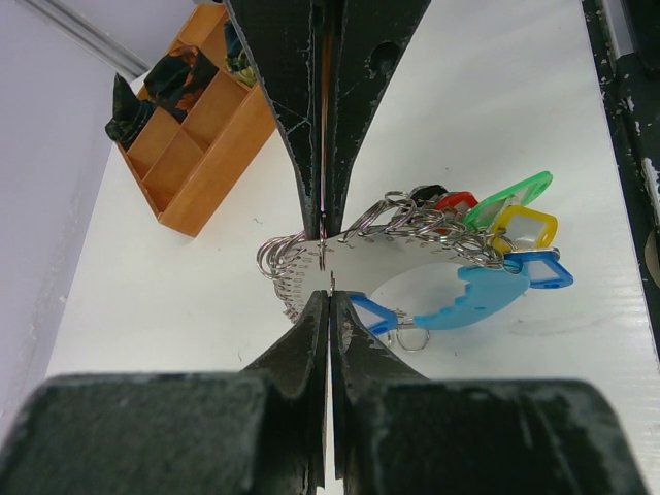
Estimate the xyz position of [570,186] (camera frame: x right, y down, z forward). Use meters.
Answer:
(0.150, -0.039, 0.256)

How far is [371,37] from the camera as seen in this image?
9.2 cm

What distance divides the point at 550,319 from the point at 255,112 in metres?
0.336

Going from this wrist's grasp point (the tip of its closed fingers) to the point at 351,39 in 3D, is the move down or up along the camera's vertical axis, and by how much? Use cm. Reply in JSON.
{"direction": "up", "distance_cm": 6.7}

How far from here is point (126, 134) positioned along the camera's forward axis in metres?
0.537

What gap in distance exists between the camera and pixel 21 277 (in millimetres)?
581

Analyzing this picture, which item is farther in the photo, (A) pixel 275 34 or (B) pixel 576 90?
(B) pixel 576 90

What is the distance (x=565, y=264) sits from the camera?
24.2cm

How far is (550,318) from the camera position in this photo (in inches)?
9.36

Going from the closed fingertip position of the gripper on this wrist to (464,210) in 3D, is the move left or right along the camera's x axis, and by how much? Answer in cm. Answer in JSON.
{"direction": "right", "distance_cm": 5.3}

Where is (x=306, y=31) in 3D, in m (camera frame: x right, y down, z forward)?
(-0.007, -0.049, 0.091)

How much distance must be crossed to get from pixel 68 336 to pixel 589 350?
625 millimetres

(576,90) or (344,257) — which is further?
(576,90)

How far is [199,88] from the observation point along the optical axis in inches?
18.42

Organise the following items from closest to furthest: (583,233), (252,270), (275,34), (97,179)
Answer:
(275,34)
(583,233)
(252,270)
(97,179)

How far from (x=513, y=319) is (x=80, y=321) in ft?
1.851

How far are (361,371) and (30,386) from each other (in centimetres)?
67.7

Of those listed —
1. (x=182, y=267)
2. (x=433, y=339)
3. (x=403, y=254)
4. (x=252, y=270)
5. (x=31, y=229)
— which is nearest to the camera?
(x=403, y=254)

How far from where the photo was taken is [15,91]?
61.3cm

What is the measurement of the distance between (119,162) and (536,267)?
2.218 feet

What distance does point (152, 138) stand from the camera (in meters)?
0.532

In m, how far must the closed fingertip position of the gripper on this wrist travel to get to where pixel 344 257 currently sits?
0.017

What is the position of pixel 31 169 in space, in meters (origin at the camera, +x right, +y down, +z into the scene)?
(-0.470, -0.119, 0.614)

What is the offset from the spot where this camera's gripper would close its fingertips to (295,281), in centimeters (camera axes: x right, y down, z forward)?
(-1.6, -0.4, 3.1)

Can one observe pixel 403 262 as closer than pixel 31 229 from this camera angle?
Yes

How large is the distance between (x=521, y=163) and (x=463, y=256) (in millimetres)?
167

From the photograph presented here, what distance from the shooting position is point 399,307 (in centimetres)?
29.4
